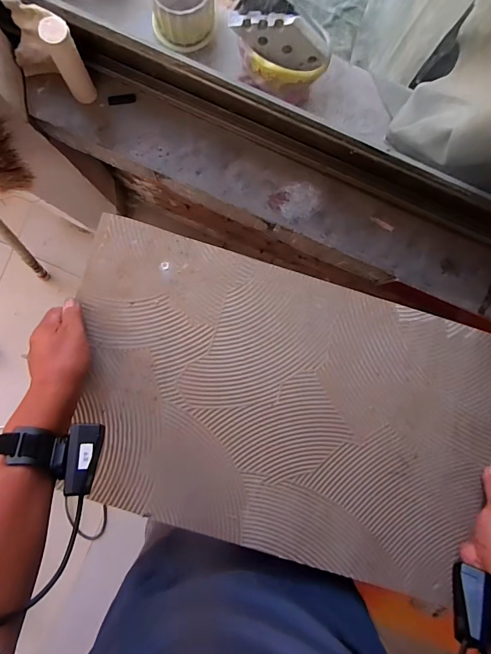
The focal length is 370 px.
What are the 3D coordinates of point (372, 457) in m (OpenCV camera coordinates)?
(0.165, 0.172, 0.512)

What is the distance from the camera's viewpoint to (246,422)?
1.620ft

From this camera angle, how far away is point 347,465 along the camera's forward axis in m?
0.511

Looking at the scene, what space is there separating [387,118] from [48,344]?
568 millimetres

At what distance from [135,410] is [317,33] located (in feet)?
1.750

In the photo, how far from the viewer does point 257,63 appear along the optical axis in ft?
1.580

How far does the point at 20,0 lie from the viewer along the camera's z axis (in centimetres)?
42.6

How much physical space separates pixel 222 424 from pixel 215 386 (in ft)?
0.164

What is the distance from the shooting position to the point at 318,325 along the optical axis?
1.629ft

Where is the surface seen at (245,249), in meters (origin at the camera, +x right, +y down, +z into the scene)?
(-0.004, -0.241, 1.166)

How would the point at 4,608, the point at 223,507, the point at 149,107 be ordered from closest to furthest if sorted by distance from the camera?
the point at 4,608 → the point at 223,507 → the point at 149,107

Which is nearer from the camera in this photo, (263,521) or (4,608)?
(4,608)

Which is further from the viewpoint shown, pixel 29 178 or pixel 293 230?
pixel 293 230

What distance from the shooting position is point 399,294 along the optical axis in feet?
2.087

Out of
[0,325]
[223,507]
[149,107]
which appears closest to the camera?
[223,507]

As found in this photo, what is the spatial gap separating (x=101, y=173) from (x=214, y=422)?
29.48 inches

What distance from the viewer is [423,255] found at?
58.0 centimetres

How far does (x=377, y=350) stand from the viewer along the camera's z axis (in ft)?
1.669

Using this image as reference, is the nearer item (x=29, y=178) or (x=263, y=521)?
(x=29, y=178)

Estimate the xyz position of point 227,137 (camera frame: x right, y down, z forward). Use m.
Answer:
(-0.029, -0.284, 0.554)

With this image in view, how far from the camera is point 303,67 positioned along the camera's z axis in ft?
1.624

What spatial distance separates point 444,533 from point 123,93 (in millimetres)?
746

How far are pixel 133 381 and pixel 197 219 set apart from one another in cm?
76.6
